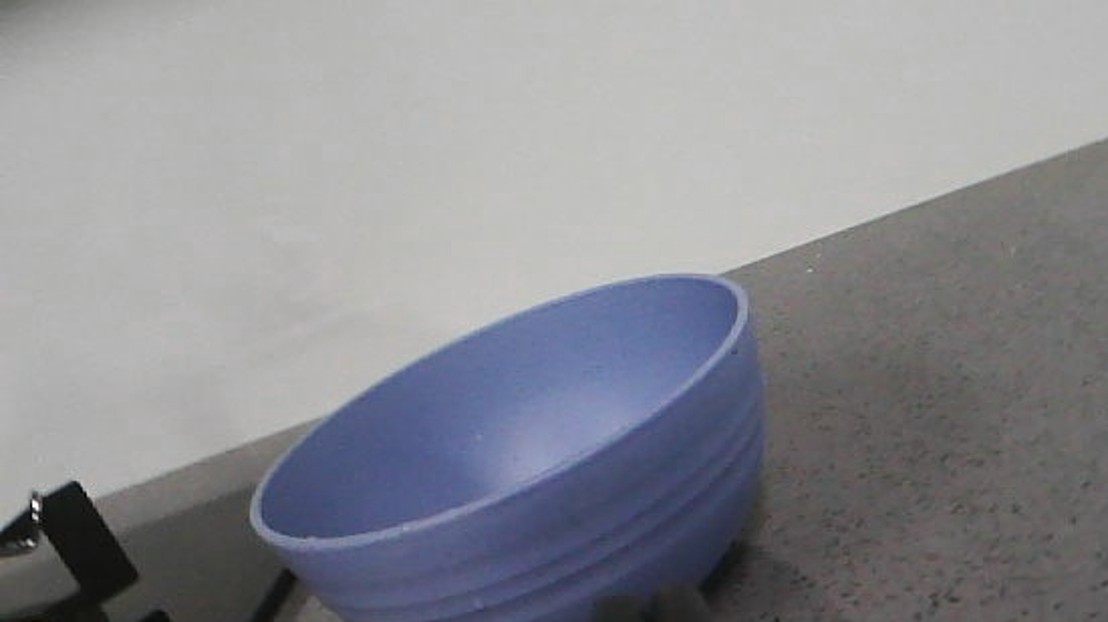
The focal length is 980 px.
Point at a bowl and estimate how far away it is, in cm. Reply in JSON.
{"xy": [508, 524], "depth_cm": 21.2}
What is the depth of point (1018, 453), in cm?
28.9
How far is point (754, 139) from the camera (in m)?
0.538
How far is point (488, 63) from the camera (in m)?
0.522
